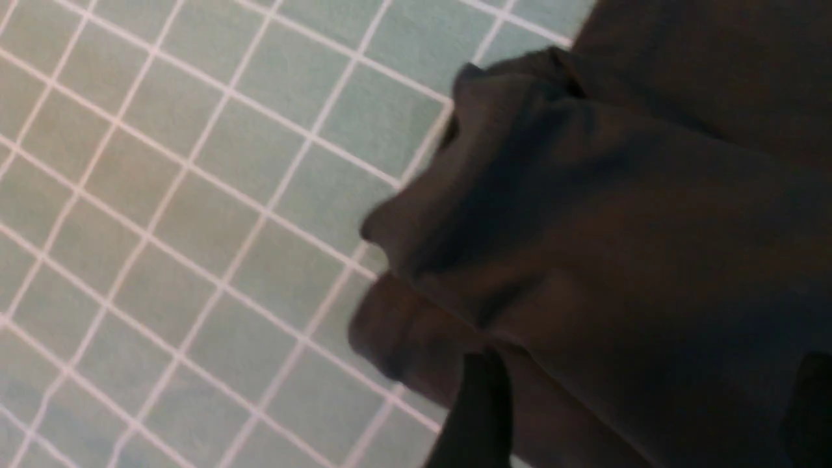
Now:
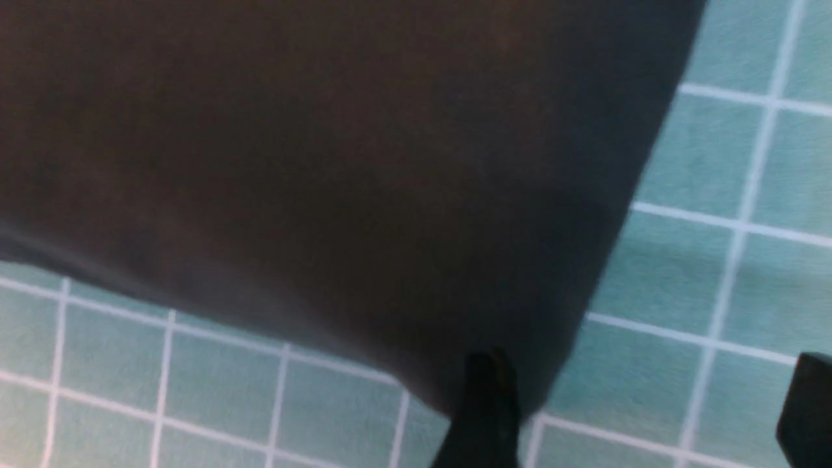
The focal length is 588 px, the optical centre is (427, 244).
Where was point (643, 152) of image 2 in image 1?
out of view
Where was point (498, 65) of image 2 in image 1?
out of view
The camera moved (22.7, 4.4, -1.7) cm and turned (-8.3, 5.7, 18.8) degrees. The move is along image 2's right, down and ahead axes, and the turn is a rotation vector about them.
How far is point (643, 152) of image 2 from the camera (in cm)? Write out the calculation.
Match in image 1: out of view, so can't triangulate
Depth ≈ 18.1 cm
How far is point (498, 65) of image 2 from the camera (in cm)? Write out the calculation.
Match in image 1: out of view, so can't triangulate
Depth ≈ 18.0 cm
